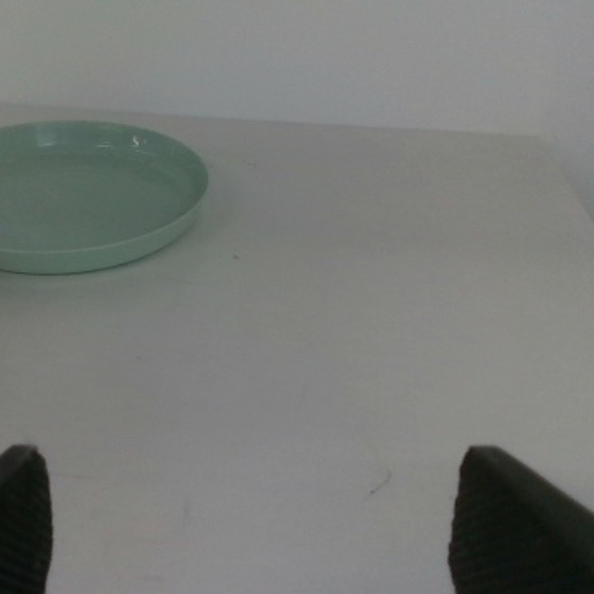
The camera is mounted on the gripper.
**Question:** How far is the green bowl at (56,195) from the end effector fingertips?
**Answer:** About 397 mm.

